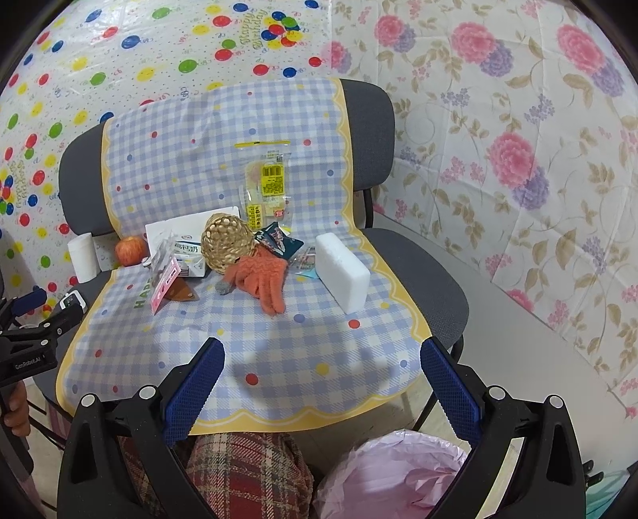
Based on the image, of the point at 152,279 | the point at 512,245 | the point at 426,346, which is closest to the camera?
the point at 426,346

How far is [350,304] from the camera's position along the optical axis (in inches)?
12.54

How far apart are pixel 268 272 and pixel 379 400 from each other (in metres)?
0.230

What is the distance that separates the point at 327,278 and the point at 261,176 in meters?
0.275

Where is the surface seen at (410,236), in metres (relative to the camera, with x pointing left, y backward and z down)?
(-0.252, -0.665, -0.099)

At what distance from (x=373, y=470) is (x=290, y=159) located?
0.671 metres

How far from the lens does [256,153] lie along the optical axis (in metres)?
0.449

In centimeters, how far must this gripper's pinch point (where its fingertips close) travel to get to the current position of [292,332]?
18.3

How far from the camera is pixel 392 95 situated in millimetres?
511

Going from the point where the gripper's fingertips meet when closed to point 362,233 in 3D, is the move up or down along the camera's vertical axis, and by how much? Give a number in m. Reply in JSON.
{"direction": "up", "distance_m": 0.119}

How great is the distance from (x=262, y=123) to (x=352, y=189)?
24.8 centimetres

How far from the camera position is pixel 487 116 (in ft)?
1.107

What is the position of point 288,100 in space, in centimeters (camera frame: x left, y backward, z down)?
(7.0, -43.0, -36.4)

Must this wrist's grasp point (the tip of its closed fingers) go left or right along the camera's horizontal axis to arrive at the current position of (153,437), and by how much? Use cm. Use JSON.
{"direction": "left", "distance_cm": 4.7}

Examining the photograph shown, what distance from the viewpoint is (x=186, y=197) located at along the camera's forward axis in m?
0.448

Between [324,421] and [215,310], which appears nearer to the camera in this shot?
[324,421]

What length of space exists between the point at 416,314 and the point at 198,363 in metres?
0.301

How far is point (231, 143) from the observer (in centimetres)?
43.1

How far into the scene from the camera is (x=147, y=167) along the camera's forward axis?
390 mm

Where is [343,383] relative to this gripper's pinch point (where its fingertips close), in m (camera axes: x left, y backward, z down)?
(-0.024, -0.136, 0.094)

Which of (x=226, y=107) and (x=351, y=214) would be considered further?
(x=351, y=214)

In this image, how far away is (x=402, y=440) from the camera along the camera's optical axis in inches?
13.48

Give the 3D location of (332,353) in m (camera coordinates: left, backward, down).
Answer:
(-0.013, -0.282, 0.097)

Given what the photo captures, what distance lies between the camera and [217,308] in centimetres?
32.2

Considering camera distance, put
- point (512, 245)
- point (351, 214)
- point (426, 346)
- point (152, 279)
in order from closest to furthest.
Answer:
point (426, 346), point (152, 279), point (512, 245), point (351, 214)

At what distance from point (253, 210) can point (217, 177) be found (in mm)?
108
